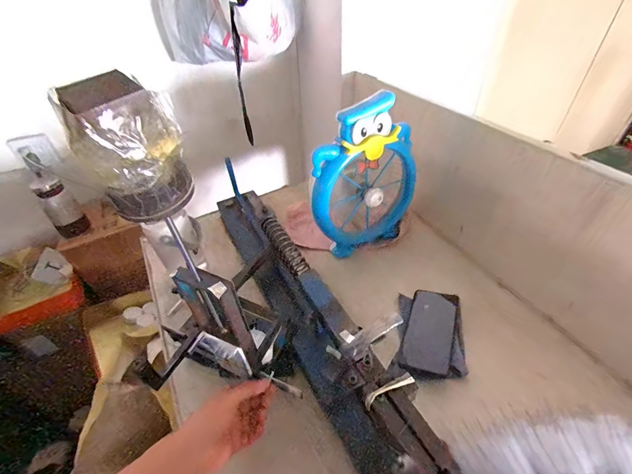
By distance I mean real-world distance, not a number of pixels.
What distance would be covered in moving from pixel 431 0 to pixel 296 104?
0.508 m

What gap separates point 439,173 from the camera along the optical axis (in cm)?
69.0

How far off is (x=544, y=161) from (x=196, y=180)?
1.174 meters

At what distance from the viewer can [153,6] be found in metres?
0.794

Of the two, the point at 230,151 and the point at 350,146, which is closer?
the point at 350,146

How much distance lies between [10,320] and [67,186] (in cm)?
39.0

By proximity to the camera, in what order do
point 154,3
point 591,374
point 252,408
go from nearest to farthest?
point 252,408 → point 591,374 → point 154,3

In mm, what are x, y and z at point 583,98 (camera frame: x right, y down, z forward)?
(1548, -798, 1872)

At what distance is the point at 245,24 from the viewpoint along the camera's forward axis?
2.138 ft

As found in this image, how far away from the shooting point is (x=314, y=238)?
0.772 metres

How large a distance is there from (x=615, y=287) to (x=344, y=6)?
751 mm

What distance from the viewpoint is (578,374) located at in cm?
54.7

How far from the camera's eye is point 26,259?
1058mm

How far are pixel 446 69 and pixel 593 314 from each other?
0.841 meters

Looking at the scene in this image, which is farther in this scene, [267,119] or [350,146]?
[267,119]

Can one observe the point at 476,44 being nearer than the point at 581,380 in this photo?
No

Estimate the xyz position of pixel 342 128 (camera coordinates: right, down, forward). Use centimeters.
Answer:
(4.6, -18.6, 55.8)

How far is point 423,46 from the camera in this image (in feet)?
3.121

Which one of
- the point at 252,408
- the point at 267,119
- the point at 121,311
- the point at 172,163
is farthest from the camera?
the point at 267,119

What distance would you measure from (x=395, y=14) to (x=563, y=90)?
1602 millimetres

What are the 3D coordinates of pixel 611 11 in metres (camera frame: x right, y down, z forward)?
(1.444, -1.101, 1.582)

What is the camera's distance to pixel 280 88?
1096 mm

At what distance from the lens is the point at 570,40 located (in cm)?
173.0
